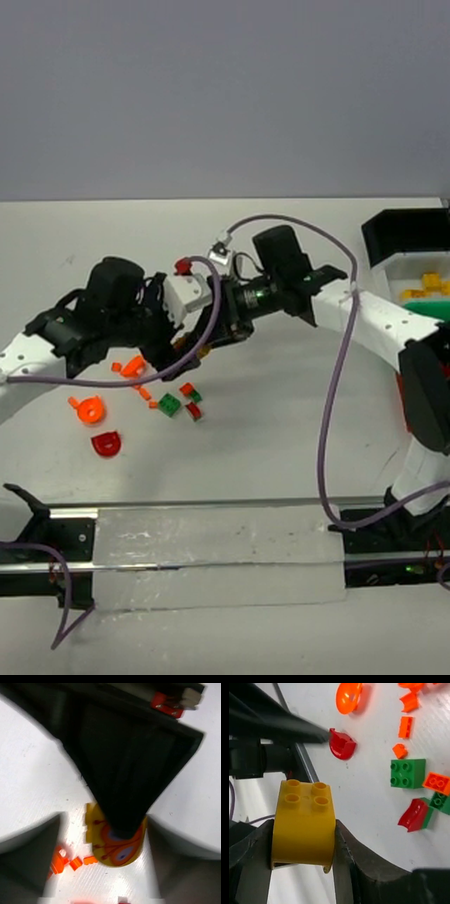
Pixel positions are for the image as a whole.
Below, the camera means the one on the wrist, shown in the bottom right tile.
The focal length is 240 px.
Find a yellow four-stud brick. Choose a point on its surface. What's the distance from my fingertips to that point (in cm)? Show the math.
Where the fingertips would meet: at (303, 824), depth ≈ 14.9 cm
Yellow four-stud brick: at (302, 823), depth ≈ 12.7 cm
Ahead = object depth − fingertip depth = 12.7 − 14.9 = -2.2 cm
Right of the fingertips ≈ 0.0 cm
Down from the fingertips ≈ -0.3 cm
Straight-line distance = √(ahead² + right² + down²) = √((-2.2)² + 0.0² + (-0.3)²) = 2.2 cm
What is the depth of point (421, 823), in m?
0.254
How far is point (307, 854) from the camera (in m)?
0.125
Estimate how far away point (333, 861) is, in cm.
12.8
